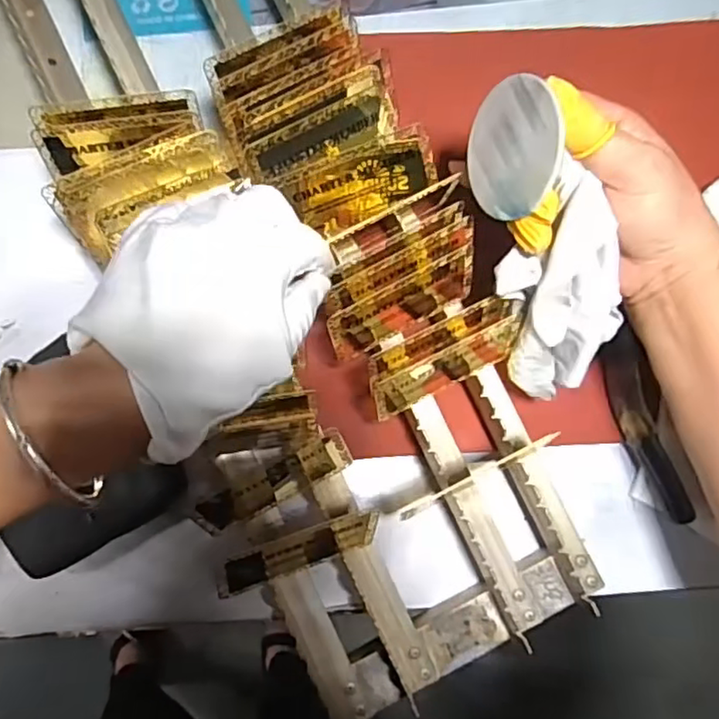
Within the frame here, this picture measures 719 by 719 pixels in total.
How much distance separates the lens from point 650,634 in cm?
118.7

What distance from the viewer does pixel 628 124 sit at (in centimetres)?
29.2

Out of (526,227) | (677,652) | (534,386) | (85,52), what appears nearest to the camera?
(526,227)

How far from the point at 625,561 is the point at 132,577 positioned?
304 millimetres

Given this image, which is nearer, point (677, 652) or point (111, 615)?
point (111, 615)

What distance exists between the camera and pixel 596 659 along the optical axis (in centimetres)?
125.6

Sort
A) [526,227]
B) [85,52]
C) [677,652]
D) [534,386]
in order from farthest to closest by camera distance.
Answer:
1. [677,652]
2. [85,52]
3. [534,386]
4. [526,227]

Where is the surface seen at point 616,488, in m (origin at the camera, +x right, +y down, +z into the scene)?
(0.163, 0.082, 0.406)

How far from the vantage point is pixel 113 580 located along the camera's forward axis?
1.205 ft

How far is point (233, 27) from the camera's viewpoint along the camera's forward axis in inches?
15.49

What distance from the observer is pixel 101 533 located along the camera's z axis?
0.35 m

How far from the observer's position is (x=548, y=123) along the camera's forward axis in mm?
267

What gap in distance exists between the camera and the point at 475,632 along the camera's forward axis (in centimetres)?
36.6

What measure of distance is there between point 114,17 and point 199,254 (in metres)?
0.26

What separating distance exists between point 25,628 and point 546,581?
0.31 metres

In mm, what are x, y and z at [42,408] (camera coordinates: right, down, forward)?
(-107, 17, 205)

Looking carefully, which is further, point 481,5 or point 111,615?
point 481,5

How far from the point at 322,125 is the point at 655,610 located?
1.17 m

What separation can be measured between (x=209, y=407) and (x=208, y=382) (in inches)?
0.40

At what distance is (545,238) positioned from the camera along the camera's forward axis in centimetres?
29.2

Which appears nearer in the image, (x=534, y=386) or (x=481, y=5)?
(x=534, y=386)

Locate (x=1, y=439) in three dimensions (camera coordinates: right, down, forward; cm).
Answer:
(-11.7, 2.6, 19.6)

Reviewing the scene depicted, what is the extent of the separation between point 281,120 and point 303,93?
18mm
